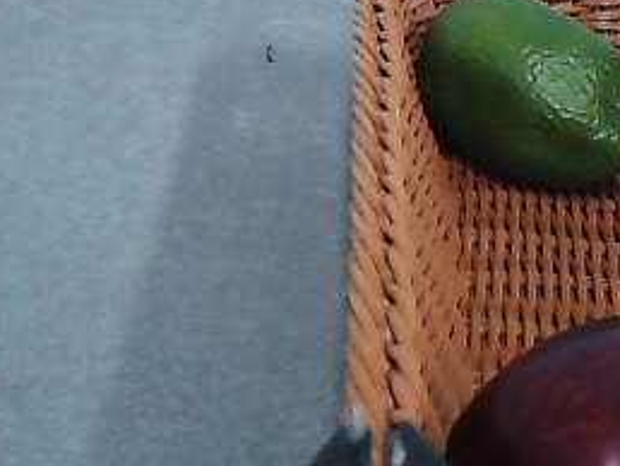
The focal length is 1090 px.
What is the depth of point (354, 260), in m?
0.244
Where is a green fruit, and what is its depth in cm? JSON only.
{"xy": [525, 87], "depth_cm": 34.9}
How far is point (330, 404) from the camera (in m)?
0.295
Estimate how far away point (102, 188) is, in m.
0.371
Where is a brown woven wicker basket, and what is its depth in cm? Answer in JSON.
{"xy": [469, 267], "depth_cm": 33.3}
